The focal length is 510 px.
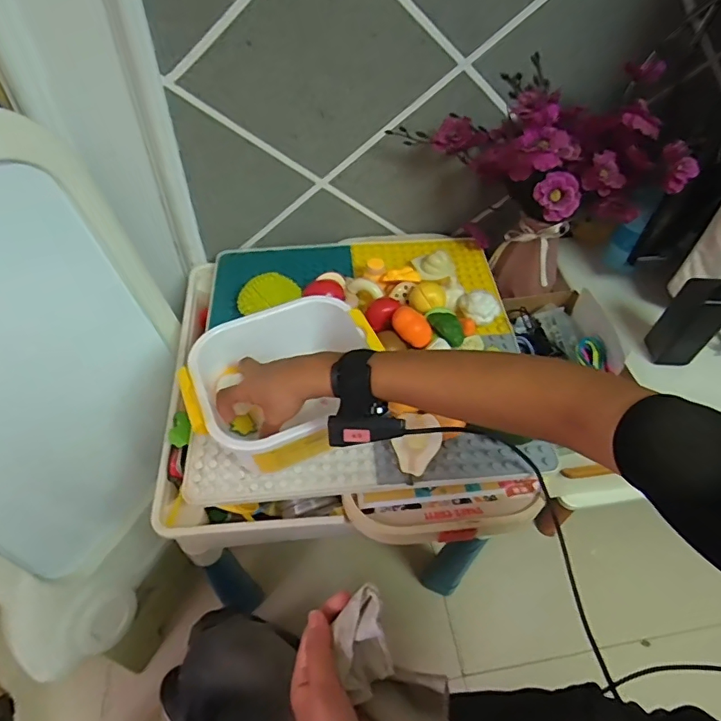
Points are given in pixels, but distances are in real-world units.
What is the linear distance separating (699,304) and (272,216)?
611 mm

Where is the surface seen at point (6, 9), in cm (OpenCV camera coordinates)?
(-37.1, -36.9, 53.7)

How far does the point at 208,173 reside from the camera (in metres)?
0.72

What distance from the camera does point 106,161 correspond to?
2.227 ft

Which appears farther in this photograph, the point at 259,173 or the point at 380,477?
the point at 259,173

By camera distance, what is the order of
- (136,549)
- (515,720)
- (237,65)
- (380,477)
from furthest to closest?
(136,549), (237,65), (380,477), (515,720)

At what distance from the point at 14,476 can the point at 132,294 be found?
0.27 metres

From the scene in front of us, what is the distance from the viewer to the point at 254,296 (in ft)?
2.27

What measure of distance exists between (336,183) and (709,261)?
0.53 metres

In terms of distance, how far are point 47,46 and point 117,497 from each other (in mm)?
584

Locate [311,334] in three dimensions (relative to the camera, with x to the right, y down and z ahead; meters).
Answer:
(-0.059, -0.032, 0.611)

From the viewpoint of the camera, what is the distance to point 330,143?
0.72 meters

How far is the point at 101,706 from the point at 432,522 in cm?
69.5

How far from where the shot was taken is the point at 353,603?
1.219ft

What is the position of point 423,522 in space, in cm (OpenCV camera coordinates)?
(6.9, 17.7, 55.1)

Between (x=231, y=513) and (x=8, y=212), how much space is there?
16.71 inches

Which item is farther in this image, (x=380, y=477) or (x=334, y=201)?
(x=334, y=201)

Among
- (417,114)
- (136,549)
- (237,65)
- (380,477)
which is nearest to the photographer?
(380,477)

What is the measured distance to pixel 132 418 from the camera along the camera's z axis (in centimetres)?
76.9

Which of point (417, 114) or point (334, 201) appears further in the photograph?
point (334, 201)

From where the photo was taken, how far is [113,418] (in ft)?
2.44

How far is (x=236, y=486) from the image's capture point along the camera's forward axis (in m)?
0.56

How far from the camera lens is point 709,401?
675 millimetres
